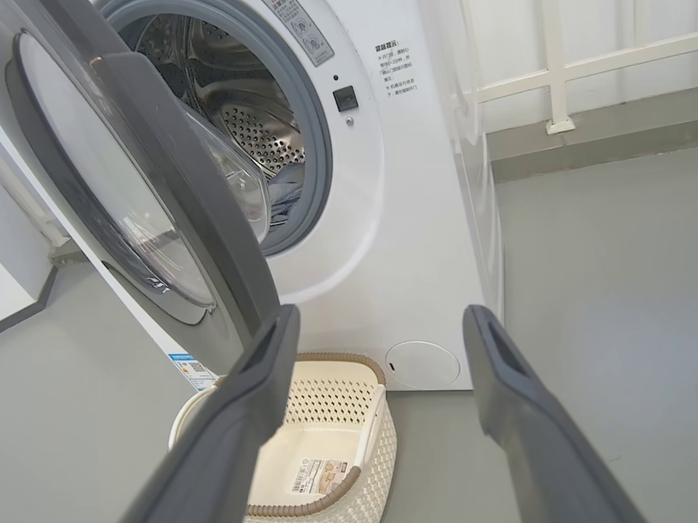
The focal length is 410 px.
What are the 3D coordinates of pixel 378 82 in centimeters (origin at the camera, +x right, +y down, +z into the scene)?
(2.7, -16.5, 37.5)

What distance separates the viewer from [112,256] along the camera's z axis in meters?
0.578

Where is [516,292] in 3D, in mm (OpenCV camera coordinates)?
(311, 59, 754)

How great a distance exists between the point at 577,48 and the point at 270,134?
0.831m

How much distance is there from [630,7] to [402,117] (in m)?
0.963

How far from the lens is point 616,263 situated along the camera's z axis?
72.9cm

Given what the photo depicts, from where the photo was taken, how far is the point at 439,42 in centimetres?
38.0

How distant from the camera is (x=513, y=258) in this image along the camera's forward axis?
841 millimetres

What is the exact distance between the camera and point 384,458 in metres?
0.492

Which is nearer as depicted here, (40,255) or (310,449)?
(310,449)

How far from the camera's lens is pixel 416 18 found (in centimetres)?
33.7

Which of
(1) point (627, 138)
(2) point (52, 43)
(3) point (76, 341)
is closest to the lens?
(2) point (52, 43)

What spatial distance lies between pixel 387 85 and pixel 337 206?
160 mm

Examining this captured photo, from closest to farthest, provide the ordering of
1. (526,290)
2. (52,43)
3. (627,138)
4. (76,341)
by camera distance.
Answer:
(52,43)
(526,290)
(627,138)
(76,341)

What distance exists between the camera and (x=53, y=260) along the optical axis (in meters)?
1.802

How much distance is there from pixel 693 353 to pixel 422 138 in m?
0.486

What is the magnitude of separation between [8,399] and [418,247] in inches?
49.08

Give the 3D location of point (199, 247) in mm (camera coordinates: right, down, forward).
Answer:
(-89, -8, 249)

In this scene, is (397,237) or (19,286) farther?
(19,286)

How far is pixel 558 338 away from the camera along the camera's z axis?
63.8 cm

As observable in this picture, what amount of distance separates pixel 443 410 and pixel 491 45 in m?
0.943

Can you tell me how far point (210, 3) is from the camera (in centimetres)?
39.1

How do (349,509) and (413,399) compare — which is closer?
(349,509)
